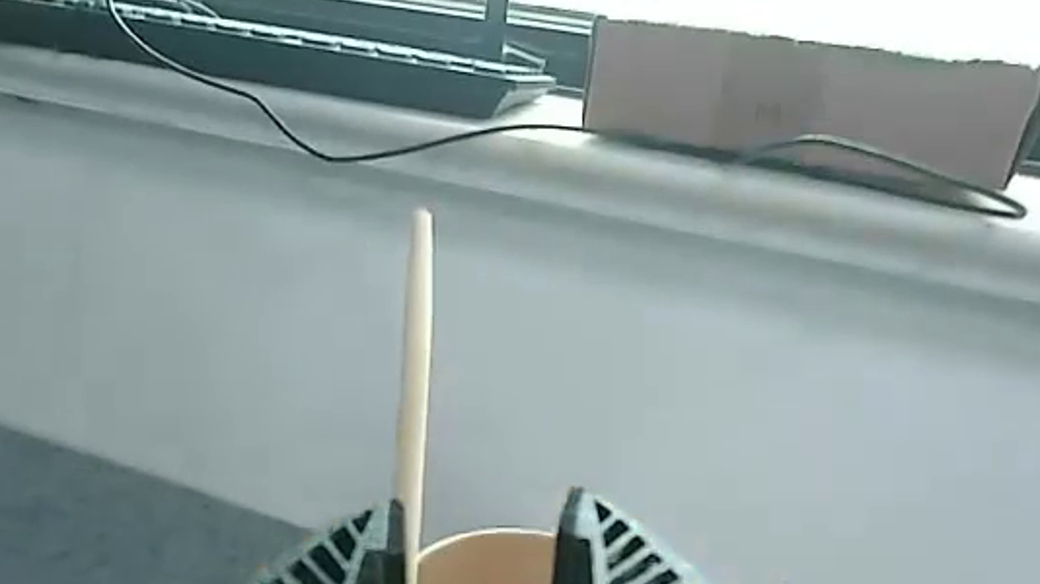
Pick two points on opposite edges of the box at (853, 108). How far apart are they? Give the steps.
Actual size ≈ 19.1 cm
Endpoints: (589, 81), (1036, 128)
Apparent size = √((1036 - 589)² + (128 - 81)²) = 449 px
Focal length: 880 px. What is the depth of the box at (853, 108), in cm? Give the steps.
Depth = focal length · actual size / apparent size = 880 · 19.1 / 449 = 37.4 cm
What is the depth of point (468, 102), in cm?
45.7
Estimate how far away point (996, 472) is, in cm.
39.8
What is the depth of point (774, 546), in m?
0.448
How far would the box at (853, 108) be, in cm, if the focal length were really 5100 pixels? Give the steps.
Depth = focal length · actual size / apparent size = 5100 · 19.1 / 449 = 216.9 cm
